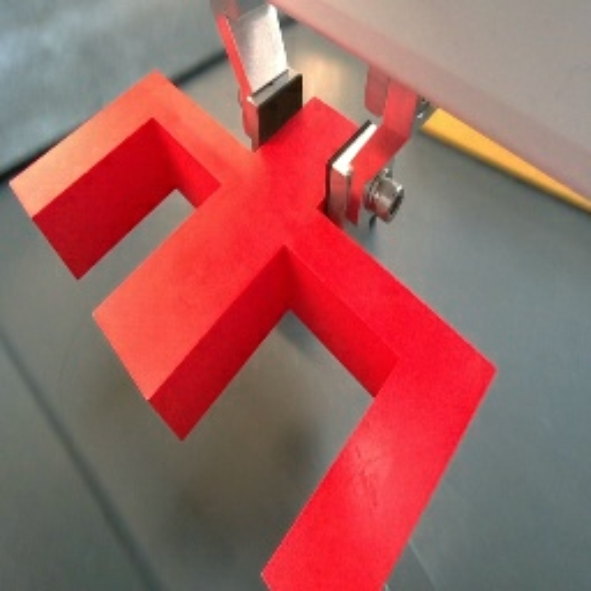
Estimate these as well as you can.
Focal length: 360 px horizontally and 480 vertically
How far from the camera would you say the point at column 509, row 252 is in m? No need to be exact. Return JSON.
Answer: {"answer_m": 0.27}
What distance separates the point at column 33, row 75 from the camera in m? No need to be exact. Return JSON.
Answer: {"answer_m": 0.33}
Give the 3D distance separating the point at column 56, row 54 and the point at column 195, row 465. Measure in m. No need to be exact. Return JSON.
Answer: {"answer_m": 0.33}
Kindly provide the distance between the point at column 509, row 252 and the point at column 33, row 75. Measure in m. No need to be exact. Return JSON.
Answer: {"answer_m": 0.43}
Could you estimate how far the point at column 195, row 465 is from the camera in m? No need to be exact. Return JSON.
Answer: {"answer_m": 0.19}
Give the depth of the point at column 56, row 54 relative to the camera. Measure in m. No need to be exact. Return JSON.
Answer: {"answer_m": 0.34}
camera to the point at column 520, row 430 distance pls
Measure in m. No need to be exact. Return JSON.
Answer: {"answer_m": 0.20}
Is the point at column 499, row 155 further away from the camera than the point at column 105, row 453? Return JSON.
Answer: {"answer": true}
